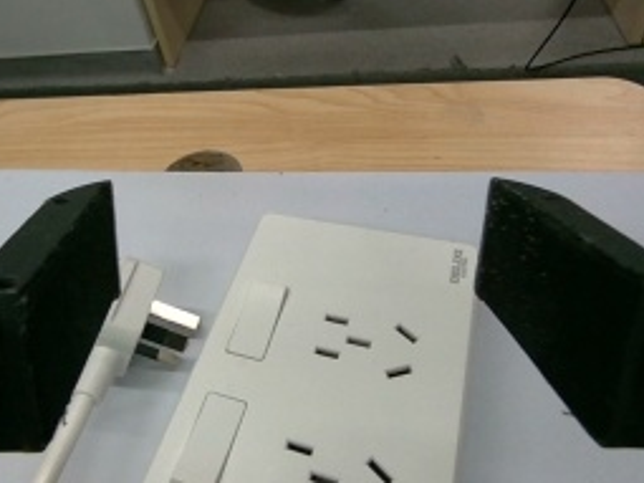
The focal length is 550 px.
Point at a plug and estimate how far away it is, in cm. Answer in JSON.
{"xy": [140, 314], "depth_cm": 19.8}
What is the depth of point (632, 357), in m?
0.069
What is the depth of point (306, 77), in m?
1.418
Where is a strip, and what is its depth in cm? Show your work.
Location: (349, 380)
Edges: (202, 347), (465, 376)
Size in pixels = √((465 - 202)² + (376 - 347)²) = 265 px
True size ≈ 8.6 cm
Depth = focal length × true size / size in pixels = 550 × 8.6 / 265 = 17.8 cm
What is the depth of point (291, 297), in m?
0.199
